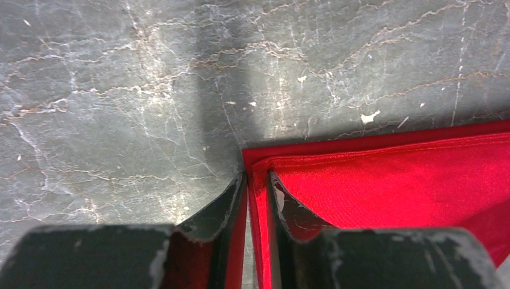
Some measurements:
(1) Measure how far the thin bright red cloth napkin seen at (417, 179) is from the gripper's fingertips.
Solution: Something like 4.1 in.
